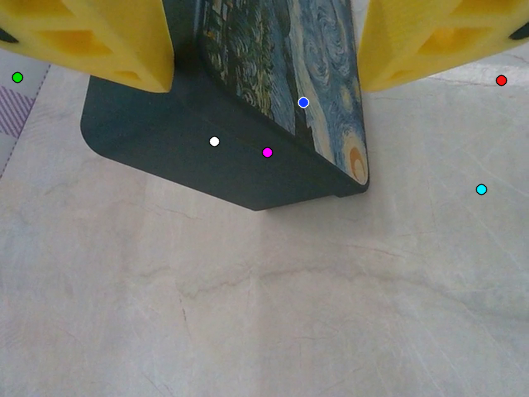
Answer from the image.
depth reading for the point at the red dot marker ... 16.0 cm
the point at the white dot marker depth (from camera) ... 12.6 cm
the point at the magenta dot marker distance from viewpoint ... 13.7 cm
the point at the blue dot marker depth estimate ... 13.9 cm
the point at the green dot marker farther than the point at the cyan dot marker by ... 49.1 cm
